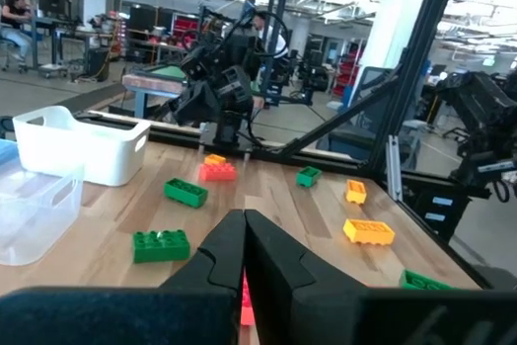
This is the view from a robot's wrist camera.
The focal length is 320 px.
Which side of the green block at [159, 245], left or right in the camera view, faces away from the orange block at [367, 231]?
Answer: left
For a vector drawn from the green block at [159, 245] to the orange block at [367, 231] in image coordinates, does its horizontal component point right or left?
Answer: right
